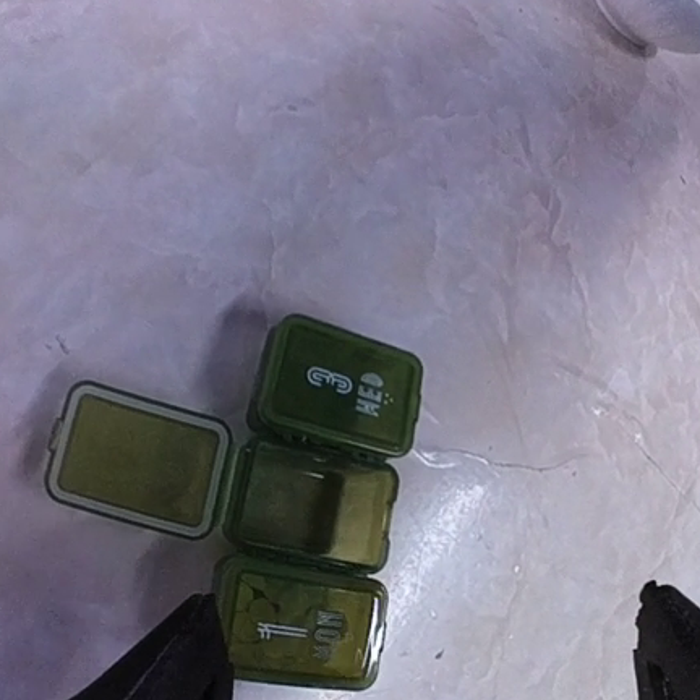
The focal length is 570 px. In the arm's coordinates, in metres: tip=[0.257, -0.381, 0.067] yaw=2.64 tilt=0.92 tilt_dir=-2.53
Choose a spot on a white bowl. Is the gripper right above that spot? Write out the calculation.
White bowl: pixel (666, 0)
Spot straight below the gripper: (354, 605)
Error right in the image ≈ 0.169 m
Error up in the image ≈ 0.291 m
Image right, in the arm's axes = (cos(yaw), sin(yaw)) = (cos(2.64), sin(2.64)) = (-0.877, 0.481)
Image up, in the arm's axes = (-sin(yaw), cos(yaw)) = (-0.481, -0.877)
Move = error right × image right + error up × image up = 0.169 × (-0.877, 0.481) + 0.291 × (-0.481, -0.877) = (-0.288, -0.174) m
New position = tip + move = (0.257, -0.381) + (-0.288, -0.174) = (-0.031, -0.555) m
Distance to move = √((-0.288)² + (-0.174)²) = 0.336 m
Lined up (within 0.02 m)? 0.336 ≥ 0.02, so no
